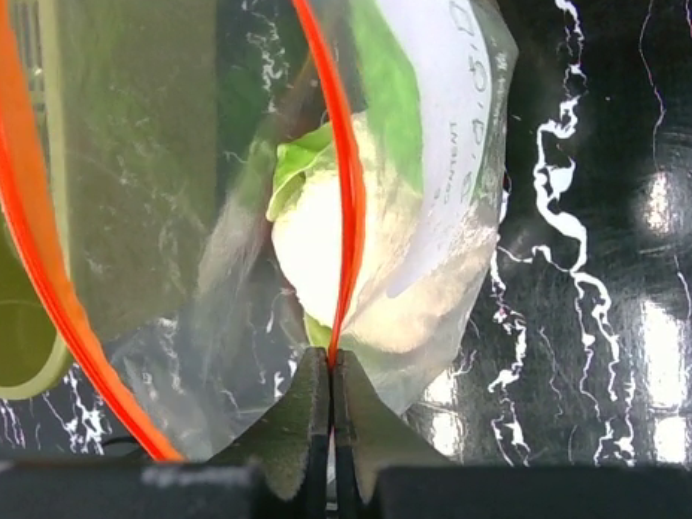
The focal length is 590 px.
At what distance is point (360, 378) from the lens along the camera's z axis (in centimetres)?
12.1

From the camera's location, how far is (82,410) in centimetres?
56.9

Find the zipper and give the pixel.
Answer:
(20, 176)

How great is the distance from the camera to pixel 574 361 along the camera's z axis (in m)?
0.357

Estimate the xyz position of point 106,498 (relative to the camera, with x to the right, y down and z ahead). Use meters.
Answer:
(-0.013, 0.013, 0.032)

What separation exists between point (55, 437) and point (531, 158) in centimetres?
54.3

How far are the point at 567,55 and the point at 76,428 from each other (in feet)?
1.797

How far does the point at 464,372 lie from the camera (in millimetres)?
389

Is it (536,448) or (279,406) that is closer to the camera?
(279,406)

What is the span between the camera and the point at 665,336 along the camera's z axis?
333 millimetres

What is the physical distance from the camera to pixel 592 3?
320 mm

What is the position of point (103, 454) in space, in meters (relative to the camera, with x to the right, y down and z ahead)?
(-0.242, 0.194, 0.568)

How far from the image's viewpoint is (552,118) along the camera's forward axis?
0.339 metres

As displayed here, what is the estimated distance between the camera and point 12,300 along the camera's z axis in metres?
0.476

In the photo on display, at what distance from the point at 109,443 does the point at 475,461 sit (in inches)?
14.29

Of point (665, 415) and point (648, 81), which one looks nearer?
point (648, 81)

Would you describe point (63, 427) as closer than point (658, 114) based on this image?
No

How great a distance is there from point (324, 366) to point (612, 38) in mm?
279
